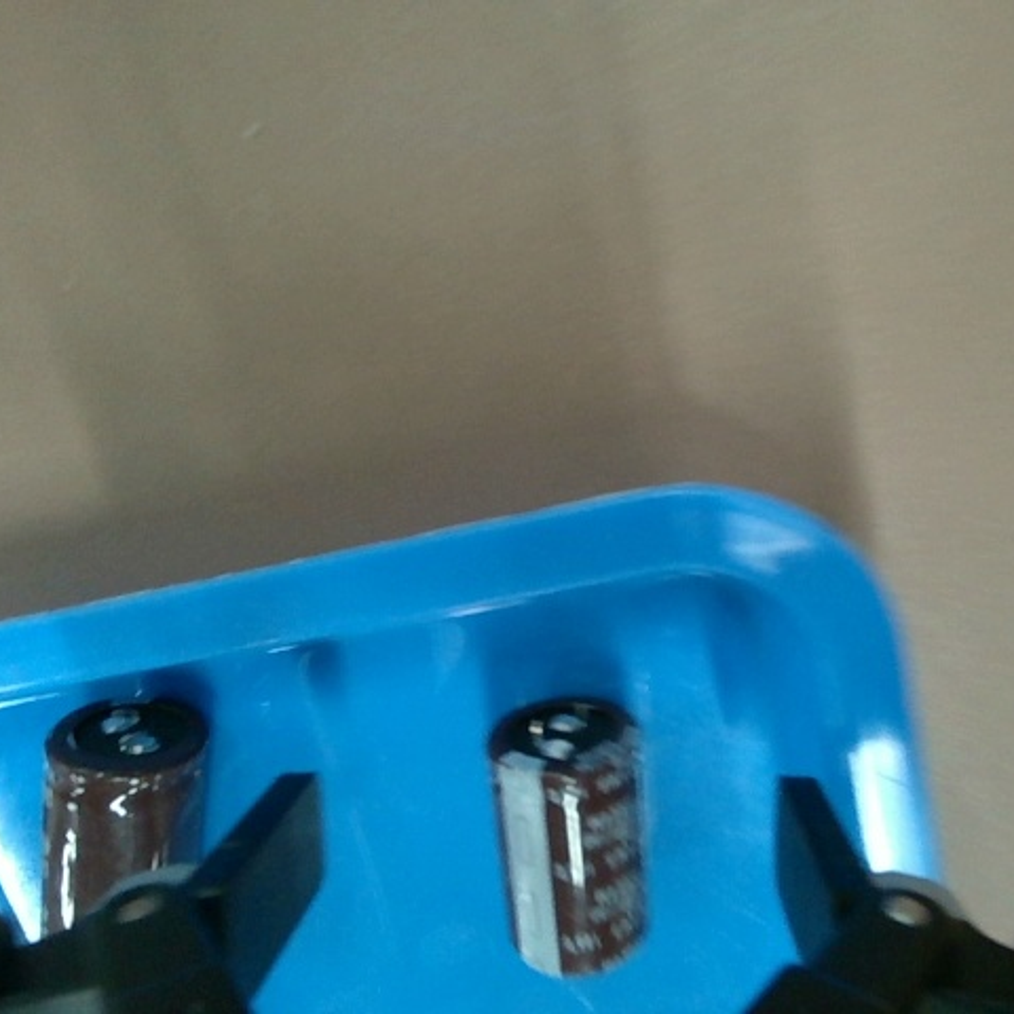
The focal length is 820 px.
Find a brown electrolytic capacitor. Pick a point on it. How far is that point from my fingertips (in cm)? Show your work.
Where the fingertips would meet: pixel (549, 825), depth ≈ 16.4 cm
Brown electrolytic capacitor: pixel (575, 835), depth ≈ 15.8 cm
Forward = object depth − fingertip depth = 15.8 − 16.4 = -0.6 cm
Right of the fingertips ≈ 0.6 cm
Down from the fingertips ≈ 0.0 cm
Total distance = √(forward² + right² + down²) = √((-0.6)² + 0.6² + 0.0²) = 0.8 cm
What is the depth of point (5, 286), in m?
0.163
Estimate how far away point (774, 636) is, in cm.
15.5
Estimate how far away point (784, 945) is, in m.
0.183
